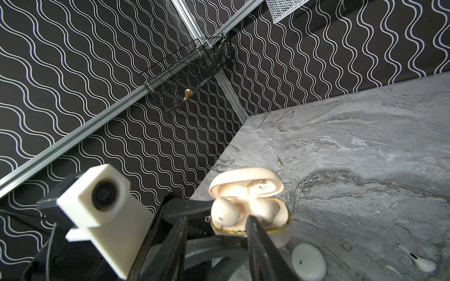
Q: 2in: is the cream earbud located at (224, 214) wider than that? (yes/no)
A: no
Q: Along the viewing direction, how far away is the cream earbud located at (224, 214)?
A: 10.1cm.
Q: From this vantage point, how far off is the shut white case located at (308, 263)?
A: Maybe 24.7cm.
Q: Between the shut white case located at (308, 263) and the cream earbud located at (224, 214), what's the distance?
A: Just about 24.6cm.
